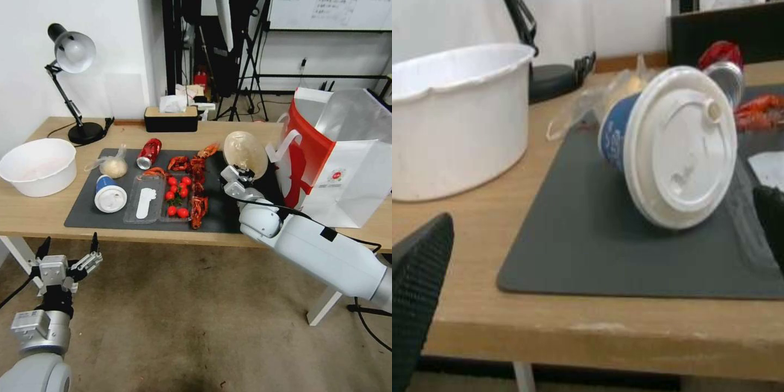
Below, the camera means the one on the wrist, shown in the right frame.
The front-to-back separation from the surface at 683,202 back to the surface at 680,33 is 15.8 in.
The distance between the camera and the blue cup at 669,143 comes out to 10.0 in.
The estimated depth of the surface at 782,27 from the camera is 25.6 in.
Along the camera's viewing axis, the surface at 536,111 is 23.9 in out.
From the lens, the surface at 604,64 is about 30.5 in away.
Along the camera's viewing axis, the surface at 718,119 is 10.3 in out.
